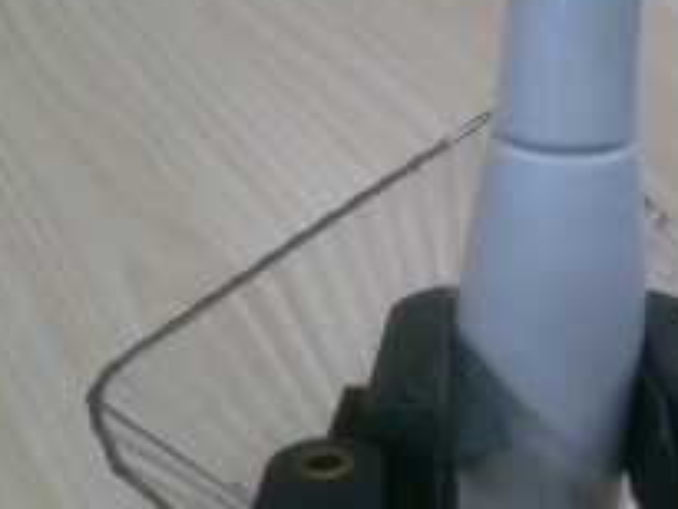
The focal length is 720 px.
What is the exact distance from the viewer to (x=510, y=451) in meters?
0.085

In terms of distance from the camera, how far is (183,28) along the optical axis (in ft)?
1.074

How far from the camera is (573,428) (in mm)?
83

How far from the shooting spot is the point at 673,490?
0.071m

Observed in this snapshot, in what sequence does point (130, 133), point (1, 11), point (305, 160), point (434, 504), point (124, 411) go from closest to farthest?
1. point (434, 504)
2. point (124, 411)
3. point (305, 160)
4. point (130, 133)
5. point (1, 11)

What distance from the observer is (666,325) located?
0.084m

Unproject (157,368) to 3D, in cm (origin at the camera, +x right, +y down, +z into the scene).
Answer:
(-5.6, 3.7, 24.2)

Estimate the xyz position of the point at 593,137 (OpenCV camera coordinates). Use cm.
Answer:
(2.7, -1.3, 7.4)

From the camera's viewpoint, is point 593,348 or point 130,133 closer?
point 593,348

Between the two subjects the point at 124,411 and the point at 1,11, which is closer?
the point at 124,411

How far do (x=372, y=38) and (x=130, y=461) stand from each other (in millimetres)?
189

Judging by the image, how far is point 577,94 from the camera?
0.239ft

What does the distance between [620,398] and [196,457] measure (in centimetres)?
16.5

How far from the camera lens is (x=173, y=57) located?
0.318m

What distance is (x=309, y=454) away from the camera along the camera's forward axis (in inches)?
2.79

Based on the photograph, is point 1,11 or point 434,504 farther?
point 1,11

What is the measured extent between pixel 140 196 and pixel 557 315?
22.5 cm

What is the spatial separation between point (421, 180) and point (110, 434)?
5.20 inches

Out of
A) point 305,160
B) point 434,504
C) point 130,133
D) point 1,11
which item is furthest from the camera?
point 1,11

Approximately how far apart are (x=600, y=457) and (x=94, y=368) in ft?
0.641

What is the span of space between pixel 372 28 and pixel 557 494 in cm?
25.9

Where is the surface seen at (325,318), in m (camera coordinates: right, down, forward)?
(-0.003, 0.021, 0.240)

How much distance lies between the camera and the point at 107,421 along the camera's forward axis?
0.234 metres
